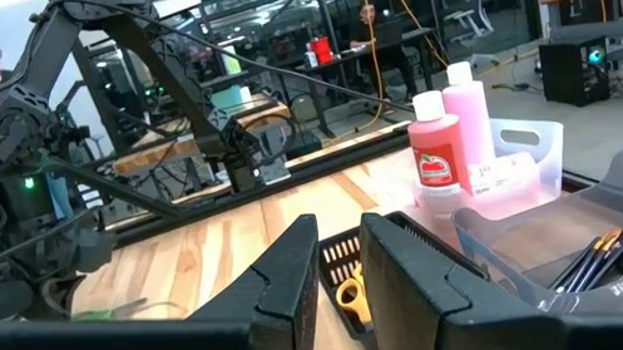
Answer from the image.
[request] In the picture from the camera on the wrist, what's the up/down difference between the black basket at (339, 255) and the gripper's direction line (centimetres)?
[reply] Viewed through the wrist-mounted camera, the black basket is displaced vertically from the gripper's boresight by 17.5 cm down.
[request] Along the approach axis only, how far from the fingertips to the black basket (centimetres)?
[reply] Along where the gripper points, the separation between its tips and the black basket is 26.8 cm.
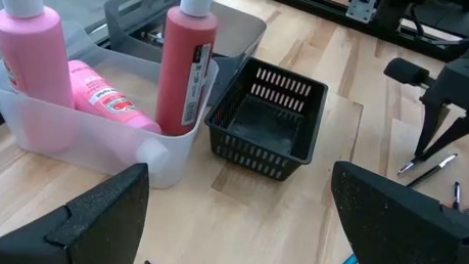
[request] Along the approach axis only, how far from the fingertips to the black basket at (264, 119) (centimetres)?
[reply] Along where the gripper points, the separation between its tips and the black basket is 30.5 cm.
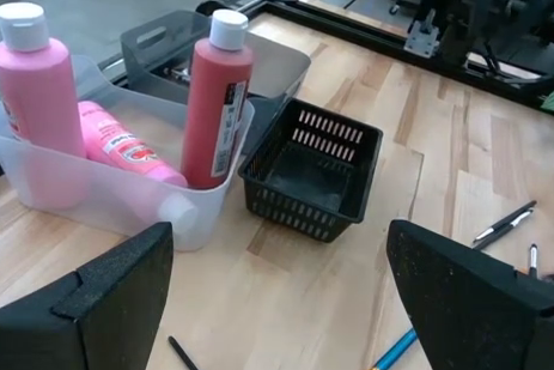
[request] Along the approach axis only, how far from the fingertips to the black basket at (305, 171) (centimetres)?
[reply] Along where the gripper points, the separation between its tips and the black basket is 31.2 cm.
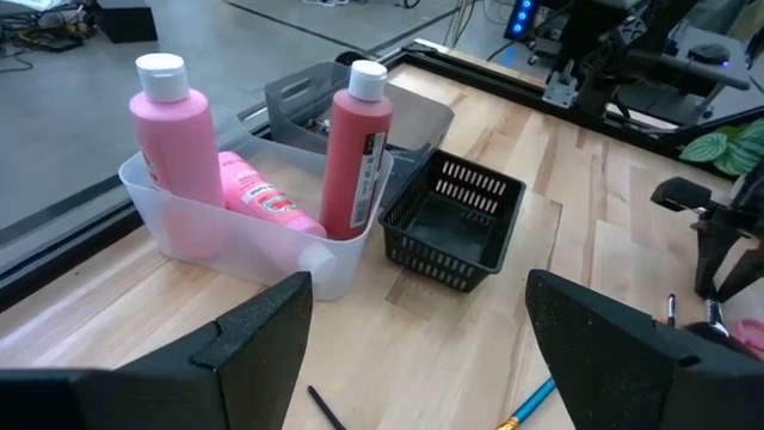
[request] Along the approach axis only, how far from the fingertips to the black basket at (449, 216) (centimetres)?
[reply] Along where the gripper points, the separation between its tips and the black basket is 31.2 cm.
